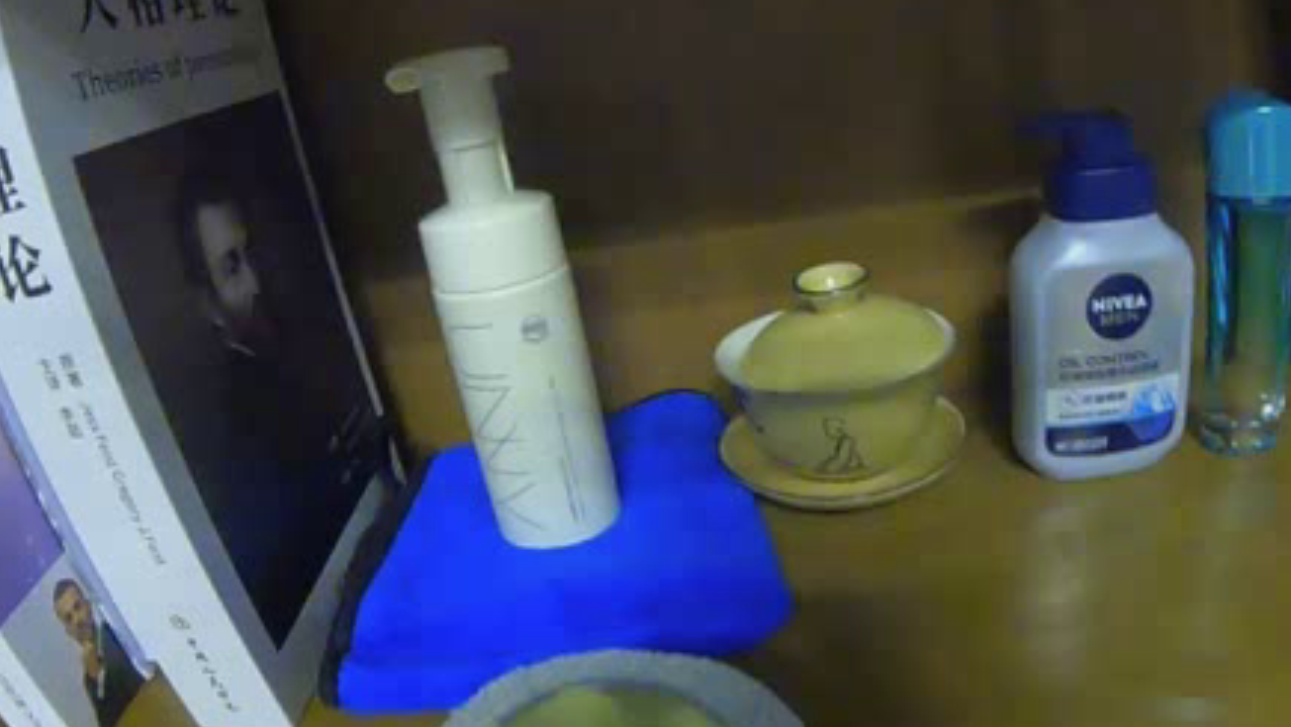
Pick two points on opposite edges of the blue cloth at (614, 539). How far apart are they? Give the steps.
Actual size ≈ 12.1 cm
Endpoints: (369, 585), (757, 513)
Size in pixels = sqrt((757 - 369)^2 + (585 - 513)^2) = 395 px
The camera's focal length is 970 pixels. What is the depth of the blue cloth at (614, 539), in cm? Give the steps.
Depth = focal length * actual size / size in pixels = 970 * 12.1 / 395 = 29.7 cm
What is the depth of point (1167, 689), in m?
0.21
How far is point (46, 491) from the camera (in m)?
0.26
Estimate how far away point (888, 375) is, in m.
0.29
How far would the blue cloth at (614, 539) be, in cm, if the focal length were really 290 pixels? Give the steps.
Depth = focal length * actual size / size in pixels = 290 * 12.1 / 395 = 8.9 cm
